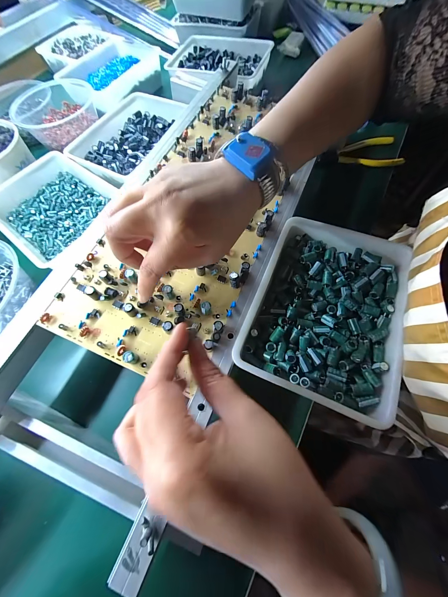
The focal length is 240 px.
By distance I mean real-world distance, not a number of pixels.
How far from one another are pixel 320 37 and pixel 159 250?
0.759 meters

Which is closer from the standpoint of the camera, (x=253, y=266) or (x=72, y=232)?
(x=253, y=266)

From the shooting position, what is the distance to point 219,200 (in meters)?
0.192

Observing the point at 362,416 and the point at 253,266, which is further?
the point at 253,266

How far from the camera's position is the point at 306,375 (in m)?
0.240

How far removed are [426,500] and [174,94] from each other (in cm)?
105.7

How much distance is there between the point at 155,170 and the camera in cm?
30.4

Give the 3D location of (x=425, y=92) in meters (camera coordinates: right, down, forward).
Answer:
(0.188, -0.192, 0.213)

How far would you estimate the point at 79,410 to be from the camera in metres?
0.297

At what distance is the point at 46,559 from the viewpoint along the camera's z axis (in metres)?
0.254

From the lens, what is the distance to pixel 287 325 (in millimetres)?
265

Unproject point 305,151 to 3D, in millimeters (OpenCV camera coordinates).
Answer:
(81, -147, 231)

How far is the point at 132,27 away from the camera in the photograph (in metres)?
0.602

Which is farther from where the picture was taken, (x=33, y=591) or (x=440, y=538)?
(x=440, y=538)

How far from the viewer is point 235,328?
0.820 ft

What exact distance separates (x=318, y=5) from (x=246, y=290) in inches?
30.31

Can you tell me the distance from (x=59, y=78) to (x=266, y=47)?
16.99 inches

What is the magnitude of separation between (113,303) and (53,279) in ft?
0.247

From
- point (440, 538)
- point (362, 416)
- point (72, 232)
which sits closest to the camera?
point (362, 416)

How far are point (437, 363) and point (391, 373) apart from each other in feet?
0.170

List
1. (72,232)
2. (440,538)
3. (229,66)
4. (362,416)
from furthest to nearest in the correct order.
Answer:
1. (440,538)
2. (229,66)
3. (72,232)
4. (362,416)

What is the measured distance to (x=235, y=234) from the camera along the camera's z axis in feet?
0.723

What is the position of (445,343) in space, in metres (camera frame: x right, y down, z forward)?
(0.155, 0.032, 0.167)
